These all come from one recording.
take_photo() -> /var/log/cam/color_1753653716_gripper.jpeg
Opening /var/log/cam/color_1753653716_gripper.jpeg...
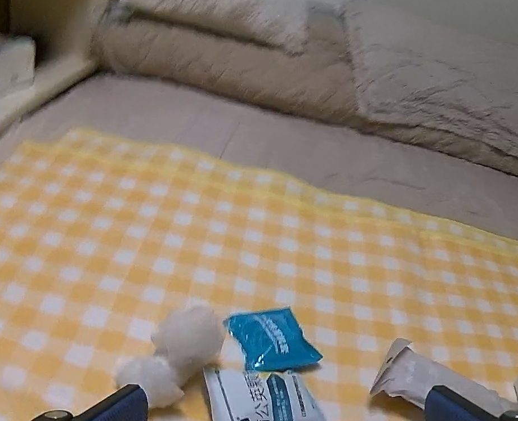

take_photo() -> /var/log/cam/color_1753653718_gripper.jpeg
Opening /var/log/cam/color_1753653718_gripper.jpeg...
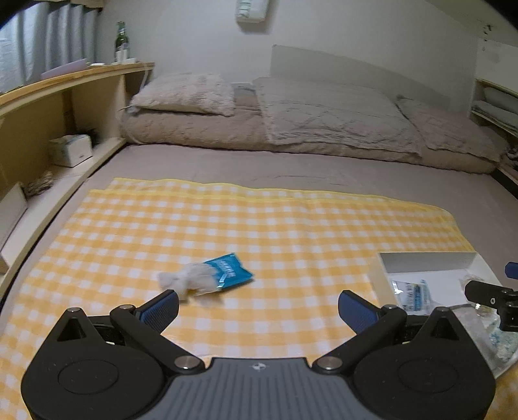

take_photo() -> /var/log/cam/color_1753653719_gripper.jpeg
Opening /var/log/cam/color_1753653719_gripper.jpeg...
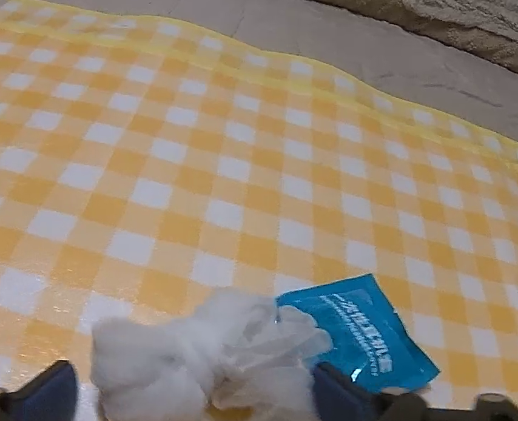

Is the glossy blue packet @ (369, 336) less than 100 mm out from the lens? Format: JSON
{"answer": false}
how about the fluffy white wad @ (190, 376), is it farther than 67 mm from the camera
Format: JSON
{"answer": true}
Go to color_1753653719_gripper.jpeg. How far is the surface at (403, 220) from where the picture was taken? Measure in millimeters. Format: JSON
{"answer_mm": 275}
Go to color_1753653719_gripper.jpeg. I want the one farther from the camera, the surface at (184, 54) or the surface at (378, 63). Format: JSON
{"answer": "surface at (378, 63)"}
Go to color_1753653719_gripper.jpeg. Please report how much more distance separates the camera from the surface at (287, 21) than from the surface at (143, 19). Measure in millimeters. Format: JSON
{"answer_mm": 113}
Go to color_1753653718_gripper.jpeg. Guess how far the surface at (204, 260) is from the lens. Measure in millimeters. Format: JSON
{"answer_mm": 392}
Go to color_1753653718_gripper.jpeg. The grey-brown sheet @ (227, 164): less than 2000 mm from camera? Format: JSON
{"answer": true}
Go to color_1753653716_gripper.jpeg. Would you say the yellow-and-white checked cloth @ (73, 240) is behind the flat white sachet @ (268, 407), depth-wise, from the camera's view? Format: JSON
{"answer": true}
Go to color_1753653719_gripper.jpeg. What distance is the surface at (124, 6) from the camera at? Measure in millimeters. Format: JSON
{"answer_mm": 404}
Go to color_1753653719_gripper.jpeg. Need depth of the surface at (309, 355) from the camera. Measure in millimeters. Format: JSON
{"answer_mm": 144}
